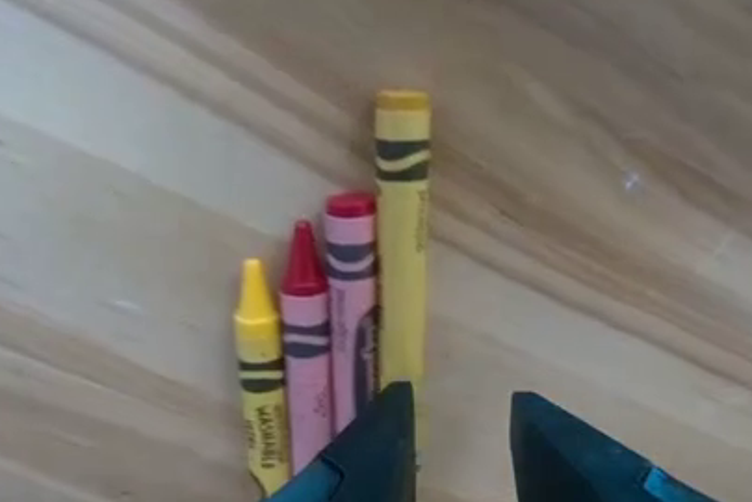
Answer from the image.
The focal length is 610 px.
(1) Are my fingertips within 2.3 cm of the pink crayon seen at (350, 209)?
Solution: Nope
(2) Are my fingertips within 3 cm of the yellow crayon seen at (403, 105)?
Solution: Nope
